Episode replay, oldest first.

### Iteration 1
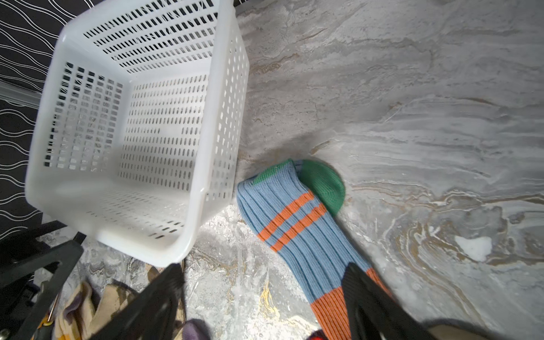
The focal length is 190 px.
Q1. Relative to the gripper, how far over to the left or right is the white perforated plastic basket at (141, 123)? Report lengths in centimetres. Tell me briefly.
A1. Estimate: 22.5 cm left.


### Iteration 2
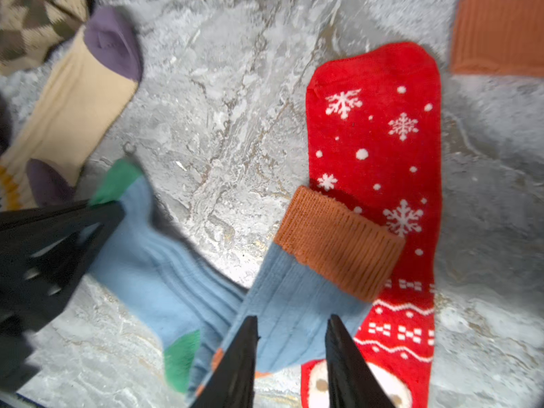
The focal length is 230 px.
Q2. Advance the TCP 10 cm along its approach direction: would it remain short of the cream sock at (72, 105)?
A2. Yes.

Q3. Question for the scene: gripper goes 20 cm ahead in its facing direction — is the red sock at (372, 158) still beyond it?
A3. No.

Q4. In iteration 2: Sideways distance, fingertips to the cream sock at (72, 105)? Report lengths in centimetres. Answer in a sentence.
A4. It comes to 20.3 cm left.

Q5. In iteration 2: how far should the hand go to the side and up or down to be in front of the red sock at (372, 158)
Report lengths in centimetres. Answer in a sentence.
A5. Slide 4.9 cm right and 4.4 cm up.

